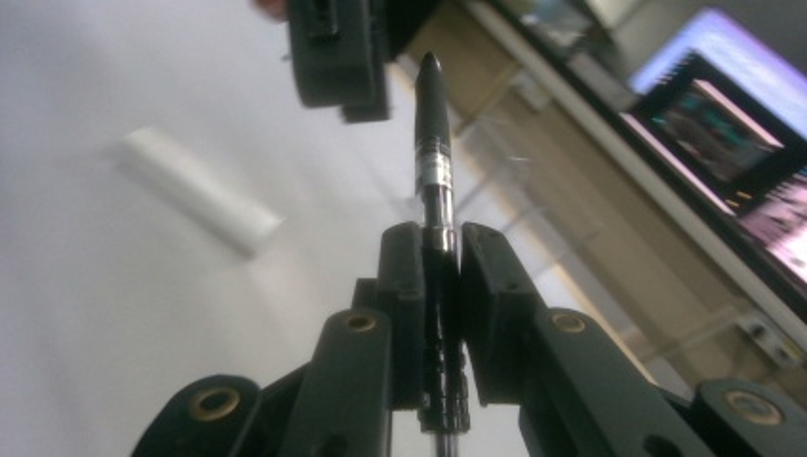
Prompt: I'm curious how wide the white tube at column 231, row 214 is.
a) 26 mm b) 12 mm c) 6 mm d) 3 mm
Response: a) 26 mm

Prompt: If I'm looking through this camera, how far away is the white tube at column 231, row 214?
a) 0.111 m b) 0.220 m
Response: b) 0.220 m

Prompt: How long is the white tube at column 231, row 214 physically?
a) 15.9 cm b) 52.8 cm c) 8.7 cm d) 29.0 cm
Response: c) 8.7 cm

